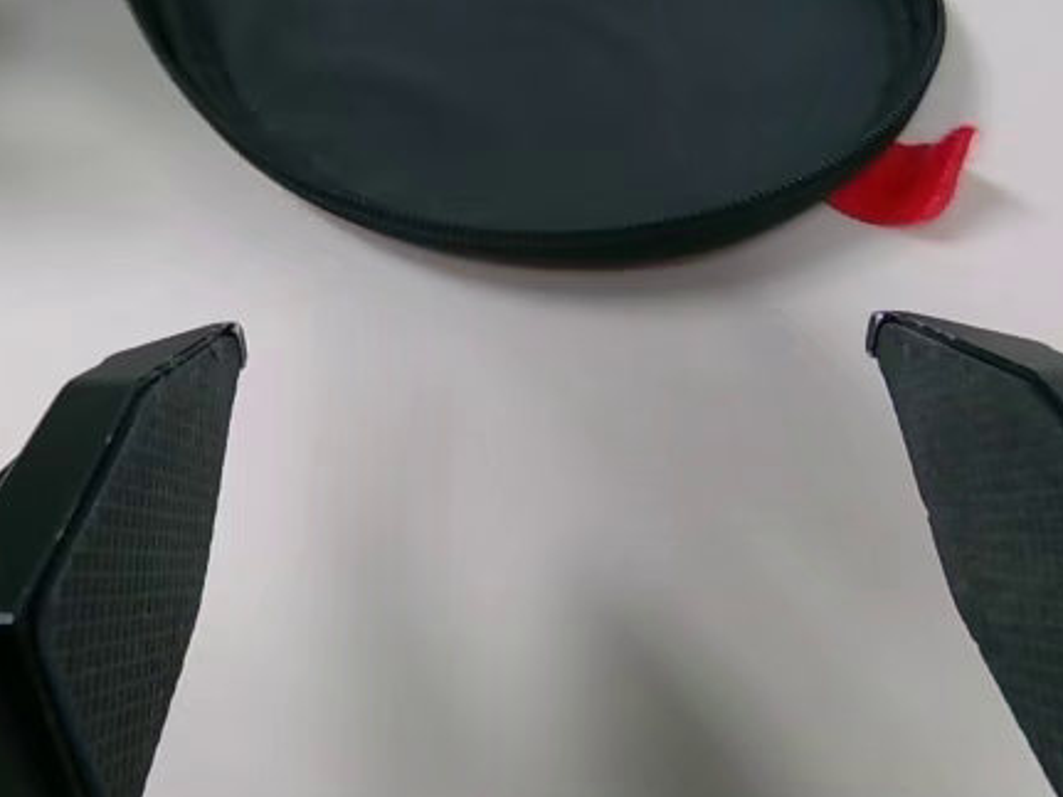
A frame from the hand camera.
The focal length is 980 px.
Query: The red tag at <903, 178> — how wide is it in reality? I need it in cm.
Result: 1.9 cm
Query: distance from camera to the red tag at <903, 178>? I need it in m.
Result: 0.207 m
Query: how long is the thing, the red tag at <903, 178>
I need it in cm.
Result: 2.8 cm
